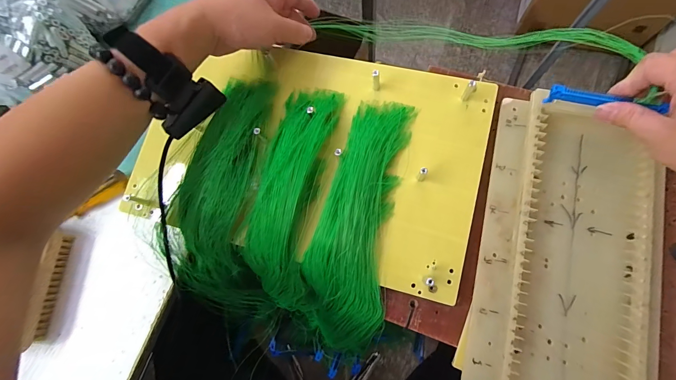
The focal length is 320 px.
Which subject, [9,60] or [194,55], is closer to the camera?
[194,55]

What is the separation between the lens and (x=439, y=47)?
116.2cm

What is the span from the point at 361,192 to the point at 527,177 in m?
0.165

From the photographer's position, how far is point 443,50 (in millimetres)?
1157

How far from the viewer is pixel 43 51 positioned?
371 millimetres

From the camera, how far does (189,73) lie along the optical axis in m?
0.306

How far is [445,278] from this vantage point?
1.084ft

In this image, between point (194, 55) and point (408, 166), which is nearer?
point (194, 55)

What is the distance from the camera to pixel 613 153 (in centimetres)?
33.9

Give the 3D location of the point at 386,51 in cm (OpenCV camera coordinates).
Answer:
(17.5, -50.0, 117.0)

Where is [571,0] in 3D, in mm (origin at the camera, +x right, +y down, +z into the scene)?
(640, -522, 890)

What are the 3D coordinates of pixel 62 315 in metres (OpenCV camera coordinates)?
(-0.339, 0.154, 0.399)

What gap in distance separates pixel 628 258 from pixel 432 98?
0.247 meters

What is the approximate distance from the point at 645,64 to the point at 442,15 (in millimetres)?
1087

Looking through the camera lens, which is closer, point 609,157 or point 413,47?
point 609,157

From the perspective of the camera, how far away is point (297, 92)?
38.8cm

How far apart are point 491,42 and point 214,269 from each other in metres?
0.427

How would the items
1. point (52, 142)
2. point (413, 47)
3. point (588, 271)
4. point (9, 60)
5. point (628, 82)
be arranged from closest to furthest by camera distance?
1. point (52, 142)
2. point (628, 82)
3. point (588, 271)
4. point (9, 60)
5. point (413, 47)

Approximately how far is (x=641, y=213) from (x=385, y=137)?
25.3 cm

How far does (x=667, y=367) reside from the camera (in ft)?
0.981

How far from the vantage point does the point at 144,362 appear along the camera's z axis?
39.0cm

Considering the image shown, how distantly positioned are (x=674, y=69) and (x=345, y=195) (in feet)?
0.932

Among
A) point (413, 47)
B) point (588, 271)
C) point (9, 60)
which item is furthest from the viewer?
point (413, 47)
